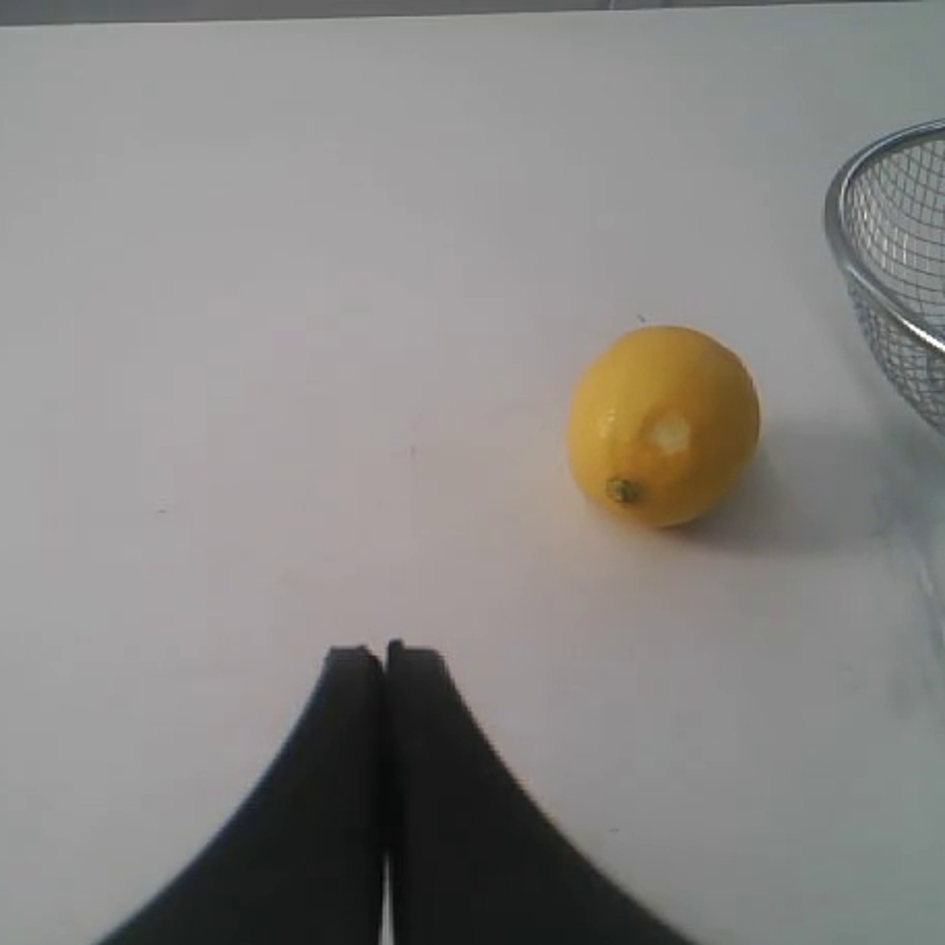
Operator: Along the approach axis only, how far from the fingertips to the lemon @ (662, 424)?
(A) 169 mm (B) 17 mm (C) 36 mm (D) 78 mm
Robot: (A) 169 mm
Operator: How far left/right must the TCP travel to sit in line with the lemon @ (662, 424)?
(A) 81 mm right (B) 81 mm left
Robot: (A) 81 mm right
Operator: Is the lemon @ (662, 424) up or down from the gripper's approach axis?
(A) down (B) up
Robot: (A) down
